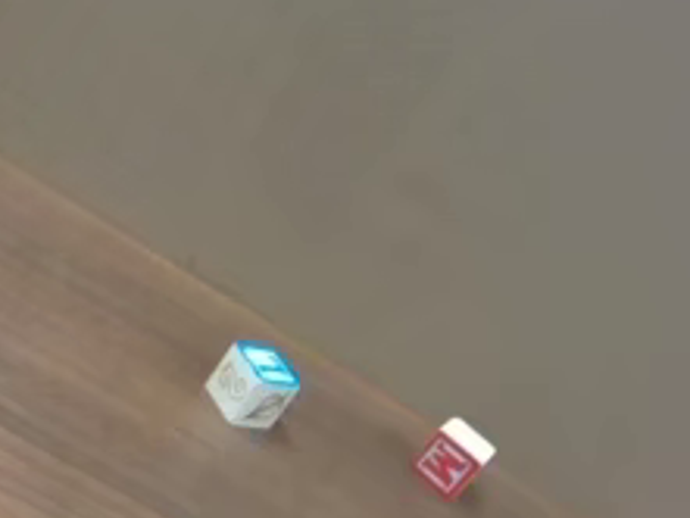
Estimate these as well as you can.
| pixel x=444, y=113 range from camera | 59.2 cm |
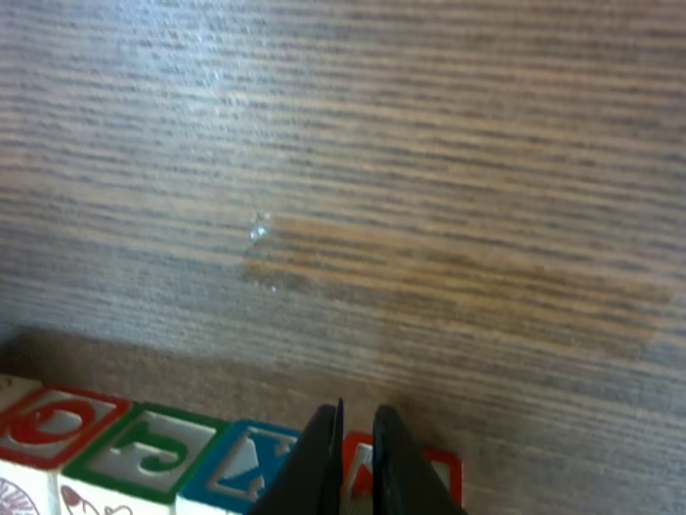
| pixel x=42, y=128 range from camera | 11.6 cm |
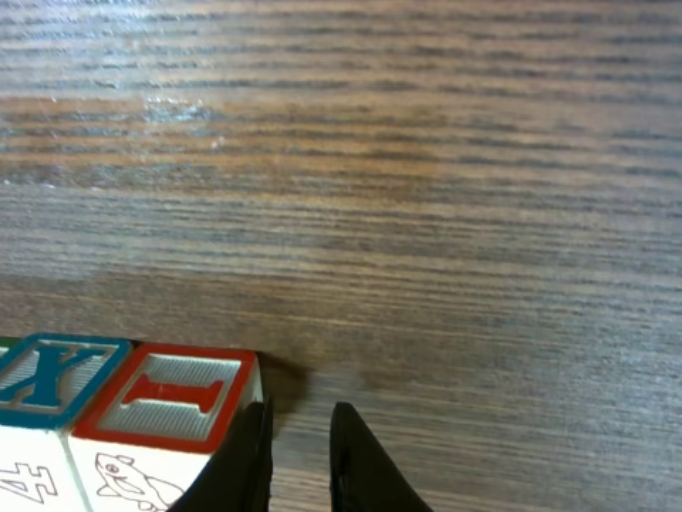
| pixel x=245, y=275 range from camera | 9.5 cm |
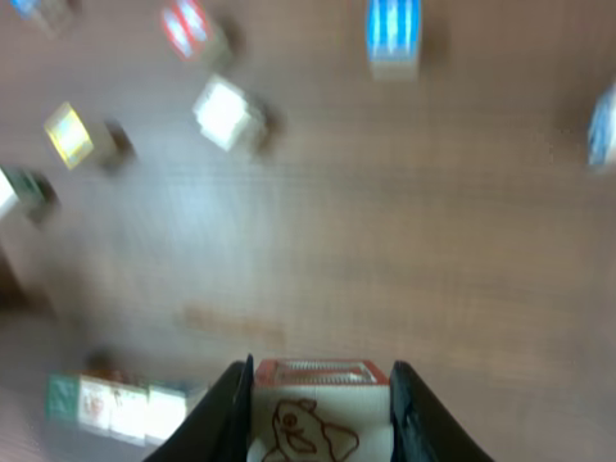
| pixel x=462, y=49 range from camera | 26.3 cm |
